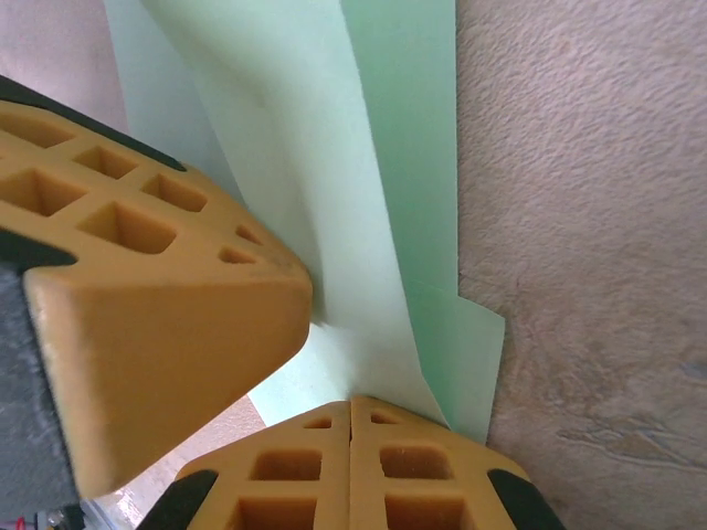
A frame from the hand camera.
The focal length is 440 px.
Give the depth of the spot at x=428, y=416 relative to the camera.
78mm or so.
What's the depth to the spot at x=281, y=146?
79mm or so.
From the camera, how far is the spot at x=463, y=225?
Somewhere near 67mm.
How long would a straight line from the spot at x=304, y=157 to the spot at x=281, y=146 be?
It comes to 7mm.
